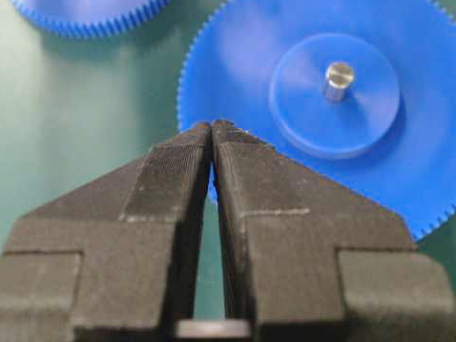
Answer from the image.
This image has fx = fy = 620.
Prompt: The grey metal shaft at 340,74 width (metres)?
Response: 0.011

